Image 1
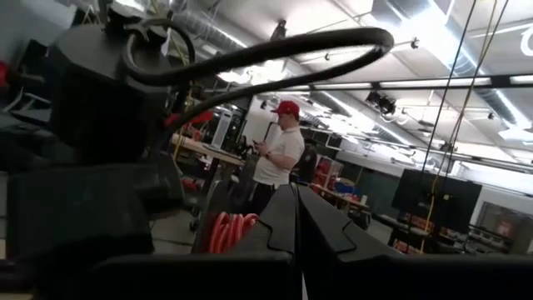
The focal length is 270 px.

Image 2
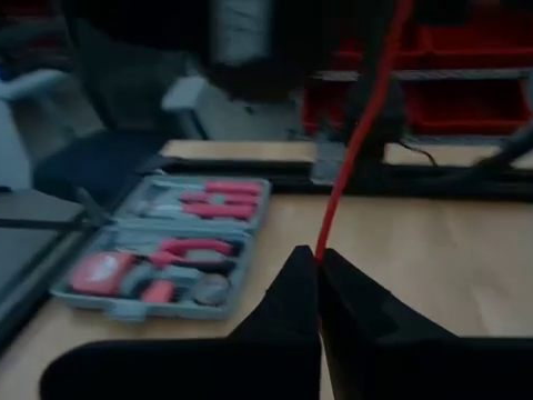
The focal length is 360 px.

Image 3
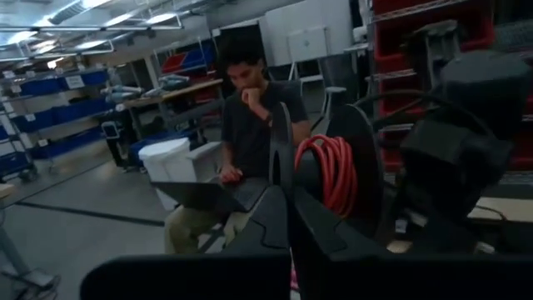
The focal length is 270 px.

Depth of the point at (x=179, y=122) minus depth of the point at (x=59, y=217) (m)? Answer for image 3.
The point at (x=179, y=122) is 0.67 m farther back.
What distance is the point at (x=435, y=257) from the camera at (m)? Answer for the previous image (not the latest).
Looks like 0.43 m.
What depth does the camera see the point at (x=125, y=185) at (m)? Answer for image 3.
Around 3.34 m.
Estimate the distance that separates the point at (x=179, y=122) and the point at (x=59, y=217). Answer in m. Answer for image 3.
It comes to 1.67 m.
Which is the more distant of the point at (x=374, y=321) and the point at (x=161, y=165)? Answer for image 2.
Looks like the point at (x=161, y=165).
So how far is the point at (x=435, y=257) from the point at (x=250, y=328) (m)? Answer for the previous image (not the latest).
Close to 0.43 m.
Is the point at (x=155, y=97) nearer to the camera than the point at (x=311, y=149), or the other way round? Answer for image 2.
That would be the point at (x=311, y=149).
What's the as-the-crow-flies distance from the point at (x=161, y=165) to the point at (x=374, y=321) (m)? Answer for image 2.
I get 0.61 m.
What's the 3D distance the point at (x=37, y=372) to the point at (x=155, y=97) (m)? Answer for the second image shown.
I get 1.25 m.
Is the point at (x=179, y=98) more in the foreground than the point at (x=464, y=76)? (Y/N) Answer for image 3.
N.
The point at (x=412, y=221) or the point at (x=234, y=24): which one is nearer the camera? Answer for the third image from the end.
That's the point at (x=412, y=221).
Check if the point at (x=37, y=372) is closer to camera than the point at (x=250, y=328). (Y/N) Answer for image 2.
N.
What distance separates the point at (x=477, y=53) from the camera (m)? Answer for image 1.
That's 2.64 m.
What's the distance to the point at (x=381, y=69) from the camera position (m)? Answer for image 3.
Approximately 1.60 m.
